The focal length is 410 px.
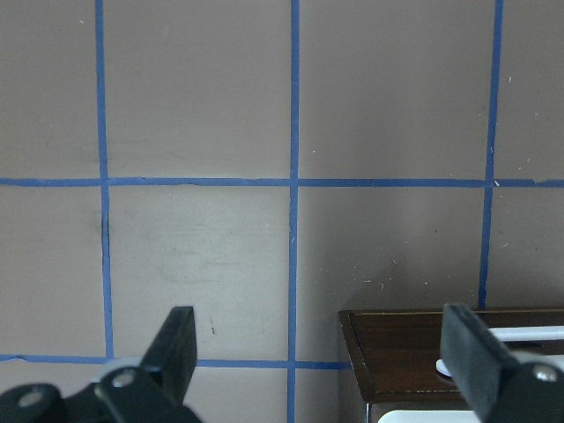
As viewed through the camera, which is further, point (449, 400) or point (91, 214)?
point (91, 214)

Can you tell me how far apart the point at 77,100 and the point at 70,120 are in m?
0.026

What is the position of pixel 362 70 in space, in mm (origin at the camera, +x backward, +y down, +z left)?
(-500, -170, -89)

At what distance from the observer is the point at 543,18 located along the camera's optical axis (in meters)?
0.488

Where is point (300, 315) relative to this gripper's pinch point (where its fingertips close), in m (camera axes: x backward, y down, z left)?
(-0.369, 0.095, -0.003)

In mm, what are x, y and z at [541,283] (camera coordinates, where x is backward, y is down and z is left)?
(-515, 91, -317)

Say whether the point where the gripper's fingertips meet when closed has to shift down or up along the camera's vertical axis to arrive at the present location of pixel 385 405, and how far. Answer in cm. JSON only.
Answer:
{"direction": "down", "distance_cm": 11.1}

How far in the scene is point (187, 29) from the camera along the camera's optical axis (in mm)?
501

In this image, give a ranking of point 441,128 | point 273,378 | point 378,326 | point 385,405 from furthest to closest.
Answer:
point 273,378, point 441,128, point 378,326, point 385,405

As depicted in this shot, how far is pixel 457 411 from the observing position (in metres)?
0.311

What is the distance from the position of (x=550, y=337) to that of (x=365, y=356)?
0.175 metres

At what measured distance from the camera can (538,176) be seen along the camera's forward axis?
0.504m

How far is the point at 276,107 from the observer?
19.96 inches

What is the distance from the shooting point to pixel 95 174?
52.0cm

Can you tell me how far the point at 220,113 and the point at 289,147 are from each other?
0.095m

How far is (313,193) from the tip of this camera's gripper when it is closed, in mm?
361

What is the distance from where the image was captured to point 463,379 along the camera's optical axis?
0.406 ft

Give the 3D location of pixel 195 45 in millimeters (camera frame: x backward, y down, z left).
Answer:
(-503, -202, 115)

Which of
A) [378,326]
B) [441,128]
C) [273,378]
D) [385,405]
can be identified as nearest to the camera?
[385,405]

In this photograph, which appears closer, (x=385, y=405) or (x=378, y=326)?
(x=385, y=405)

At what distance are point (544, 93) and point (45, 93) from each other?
0.613 metres

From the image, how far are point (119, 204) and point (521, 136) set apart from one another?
0.505m

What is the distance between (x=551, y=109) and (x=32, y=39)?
0.642m

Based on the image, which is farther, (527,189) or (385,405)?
(527,189)

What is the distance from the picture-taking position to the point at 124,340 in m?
0.538

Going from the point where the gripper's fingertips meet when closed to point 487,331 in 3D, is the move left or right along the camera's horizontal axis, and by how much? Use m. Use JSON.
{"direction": "right", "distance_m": 0.047}

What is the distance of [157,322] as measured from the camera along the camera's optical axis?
535 mm
